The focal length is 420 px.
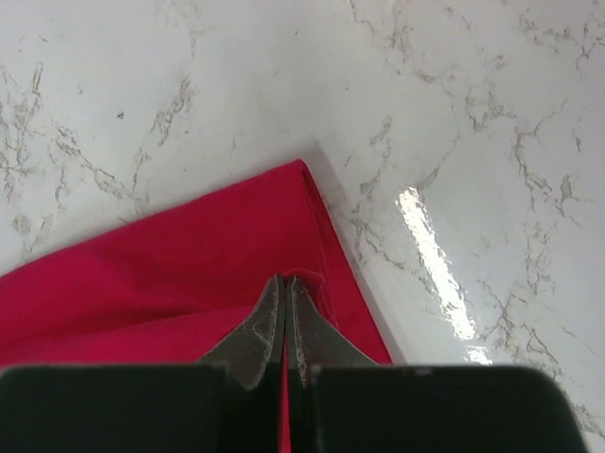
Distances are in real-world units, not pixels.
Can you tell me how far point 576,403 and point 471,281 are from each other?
85mm

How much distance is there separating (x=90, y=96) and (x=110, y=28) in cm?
3.9

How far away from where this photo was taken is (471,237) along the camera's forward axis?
0.705 ft

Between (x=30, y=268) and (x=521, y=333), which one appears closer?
(x=521, y=333)

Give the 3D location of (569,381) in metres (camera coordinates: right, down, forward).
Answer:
(0.139, 0.081, 0.217)

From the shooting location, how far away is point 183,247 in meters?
0.234

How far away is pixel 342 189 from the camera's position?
221 mm

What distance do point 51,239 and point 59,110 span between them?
78 millimetres

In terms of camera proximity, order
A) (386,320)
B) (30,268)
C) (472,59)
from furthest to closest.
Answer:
(30,268)
(386,320)
(472,59)

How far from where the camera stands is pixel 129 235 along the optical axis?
0.781 ft

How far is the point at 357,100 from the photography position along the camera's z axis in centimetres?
21.4

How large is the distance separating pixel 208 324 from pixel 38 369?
0.209 metres

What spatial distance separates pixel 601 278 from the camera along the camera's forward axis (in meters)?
0.208

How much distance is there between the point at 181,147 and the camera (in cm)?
23.1

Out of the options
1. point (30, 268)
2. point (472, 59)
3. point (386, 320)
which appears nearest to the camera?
point (472, 59)

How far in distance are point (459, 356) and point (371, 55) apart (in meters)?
0.164

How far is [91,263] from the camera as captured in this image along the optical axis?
242 millimetres

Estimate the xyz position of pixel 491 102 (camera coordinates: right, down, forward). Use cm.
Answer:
(9.3, -6.1, 20.5)

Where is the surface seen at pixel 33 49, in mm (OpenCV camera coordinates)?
(-157, -103, 236)

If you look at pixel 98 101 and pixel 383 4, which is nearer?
pixel 383 4

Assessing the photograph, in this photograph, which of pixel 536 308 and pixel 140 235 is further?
pixel 140 235

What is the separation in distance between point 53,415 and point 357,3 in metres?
0.222

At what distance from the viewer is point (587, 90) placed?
0.652 feet
